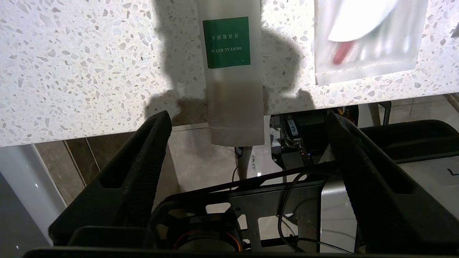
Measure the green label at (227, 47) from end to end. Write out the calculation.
Real size ≈ 2.7 cm
Edges: (225, 18), (229, 66)
Size in pixels = √((229 - 225)² + (66 - 18)²) = 48 px
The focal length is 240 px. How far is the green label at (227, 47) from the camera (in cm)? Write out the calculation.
Depth = focal length · real size / size in pixels = 240 · 2.7 / 48 = 13.5 cm
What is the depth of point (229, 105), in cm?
16.0
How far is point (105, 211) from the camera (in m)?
0.07
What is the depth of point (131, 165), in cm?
8.7
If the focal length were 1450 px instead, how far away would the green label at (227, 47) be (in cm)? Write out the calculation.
Depth = focal length · real size / size in pixels = 1450 · 2.7 / 48 = 81.6 cm
